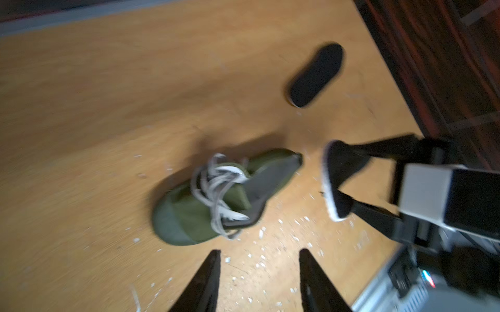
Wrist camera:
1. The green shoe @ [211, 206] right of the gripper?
No
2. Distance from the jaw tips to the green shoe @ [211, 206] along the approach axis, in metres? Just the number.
0.128
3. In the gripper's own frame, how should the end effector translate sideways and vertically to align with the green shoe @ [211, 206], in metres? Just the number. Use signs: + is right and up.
(-0.061, -0.080)
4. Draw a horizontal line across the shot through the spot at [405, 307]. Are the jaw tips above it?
Yes
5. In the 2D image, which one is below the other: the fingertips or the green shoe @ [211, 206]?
The fingertips
